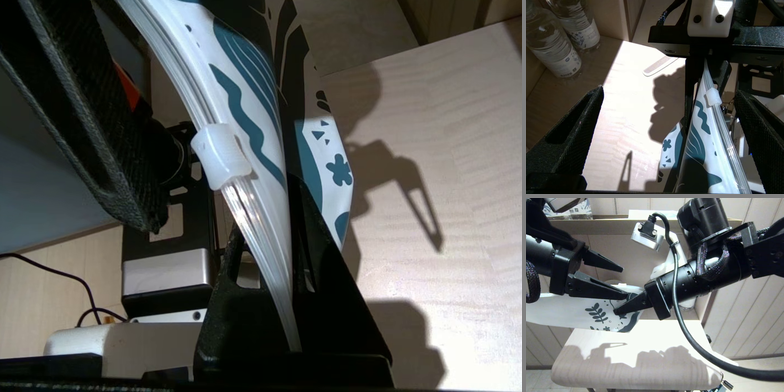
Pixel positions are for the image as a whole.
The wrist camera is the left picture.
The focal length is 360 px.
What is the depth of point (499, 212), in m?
0.281
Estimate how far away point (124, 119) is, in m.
0.078
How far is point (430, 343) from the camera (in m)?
0.266
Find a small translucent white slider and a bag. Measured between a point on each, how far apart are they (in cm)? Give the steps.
Small translucent white slider: pixel (220, 155), depth ≈ 6.6 cm
Bag: pixel (253, 119), depth ≈ 7.7 cm
Difference in the image plane ≈ 1.1 cm
Depth difference = 7.7 − 6.6 = 1.1 cm
Total distance = √(difference in the image plane² + depth difference²) = √(1.1² + 1.1²) = 1.6 cm
